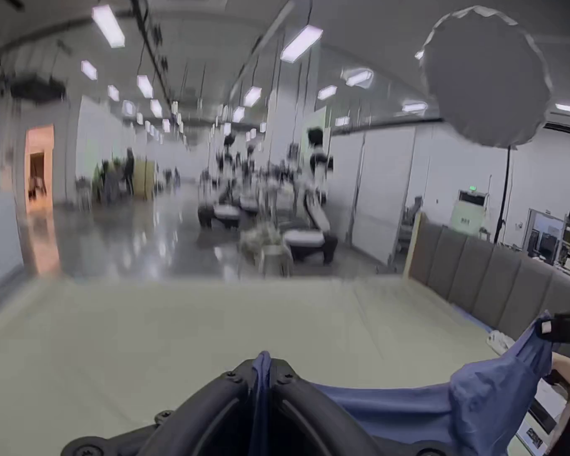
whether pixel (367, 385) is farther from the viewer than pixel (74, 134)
no

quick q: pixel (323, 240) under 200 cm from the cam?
no

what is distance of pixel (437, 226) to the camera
113 cm

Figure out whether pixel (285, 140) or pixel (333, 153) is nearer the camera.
pixel (333, 153)

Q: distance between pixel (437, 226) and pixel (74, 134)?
772 cm

